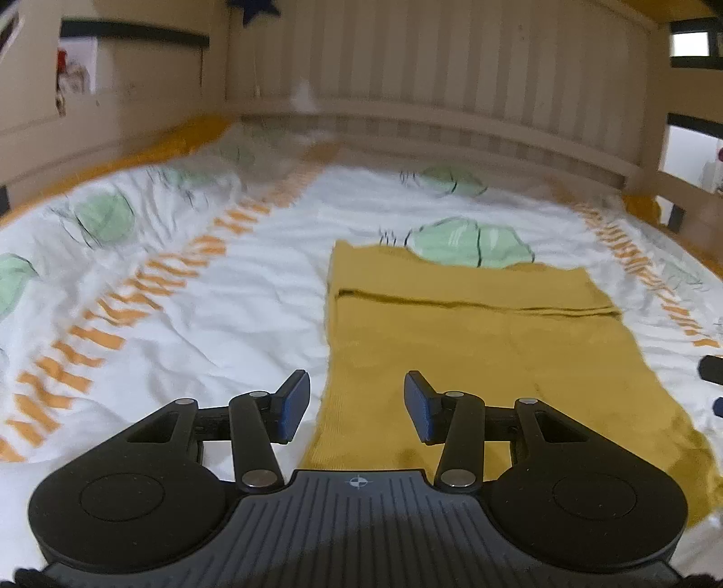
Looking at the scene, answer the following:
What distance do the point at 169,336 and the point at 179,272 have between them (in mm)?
155

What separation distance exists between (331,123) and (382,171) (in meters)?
0.40

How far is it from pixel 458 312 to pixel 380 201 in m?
0.45

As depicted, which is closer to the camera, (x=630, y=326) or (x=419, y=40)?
(x=630, y=326)

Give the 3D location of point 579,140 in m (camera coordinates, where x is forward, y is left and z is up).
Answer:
(1.009, -0.884, 0.644)

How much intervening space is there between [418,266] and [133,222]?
18.63 inches

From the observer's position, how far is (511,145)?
3.567 ft

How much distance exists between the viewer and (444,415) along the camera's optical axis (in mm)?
98

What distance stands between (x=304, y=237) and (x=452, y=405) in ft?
1.50

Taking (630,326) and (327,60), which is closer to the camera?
(630,326)

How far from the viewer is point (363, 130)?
1150 mm

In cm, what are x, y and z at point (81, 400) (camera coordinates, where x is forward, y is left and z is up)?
(19.7, 22.7, -8.0)

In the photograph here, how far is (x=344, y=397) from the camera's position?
24.5 centimetres

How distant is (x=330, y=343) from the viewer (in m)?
0.30

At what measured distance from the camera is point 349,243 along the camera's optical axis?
1.545 ft

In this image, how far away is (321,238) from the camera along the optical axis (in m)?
0.52

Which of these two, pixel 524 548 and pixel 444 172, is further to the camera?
pixel 444 172

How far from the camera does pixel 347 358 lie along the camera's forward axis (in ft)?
0.94

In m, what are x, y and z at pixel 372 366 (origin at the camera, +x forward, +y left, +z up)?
(0.279, -0.012, -0.054)

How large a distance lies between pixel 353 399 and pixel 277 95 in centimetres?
127.1

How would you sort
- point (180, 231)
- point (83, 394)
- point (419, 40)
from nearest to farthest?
point (83, 394) < point (180, 231) < point (419, 40)

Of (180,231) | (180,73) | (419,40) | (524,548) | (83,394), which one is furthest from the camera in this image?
(419,40)

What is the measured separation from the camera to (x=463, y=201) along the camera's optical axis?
2.463 ft
